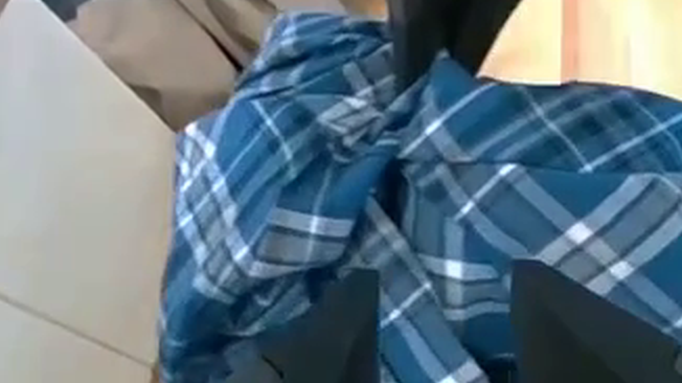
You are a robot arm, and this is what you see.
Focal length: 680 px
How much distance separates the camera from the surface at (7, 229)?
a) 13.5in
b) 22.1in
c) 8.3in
a
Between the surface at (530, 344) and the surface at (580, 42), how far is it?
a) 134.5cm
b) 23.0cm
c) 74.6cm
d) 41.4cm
d
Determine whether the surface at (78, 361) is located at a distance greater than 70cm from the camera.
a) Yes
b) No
b
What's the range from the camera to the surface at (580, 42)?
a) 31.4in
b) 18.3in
b
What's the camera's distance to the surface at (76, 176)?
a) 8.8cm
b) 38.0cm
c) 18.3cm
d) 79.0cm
b
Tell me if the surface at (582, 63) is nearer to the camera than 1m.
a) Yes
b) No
a
